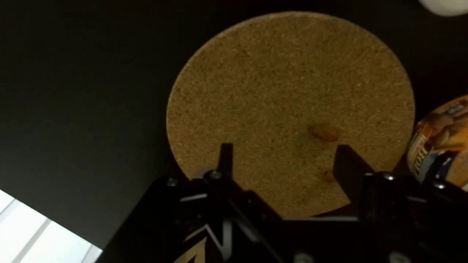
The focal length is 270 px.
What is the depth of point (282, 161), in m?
0.213
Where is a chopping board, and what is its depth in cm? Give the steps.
Location: (287, 102)
Edges: (185, 65), (402, 155)
Apparent size = √((402 - 185)² + (155 - 65)²) = 235 px
Actual size ≈ 17.0 cm
Depth = focal length × actual size / apparent size = 270 × 17.0 / 235 = 19.5 cm
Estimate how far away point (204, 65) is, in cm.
17.4
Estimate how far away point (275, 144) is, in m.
0.204
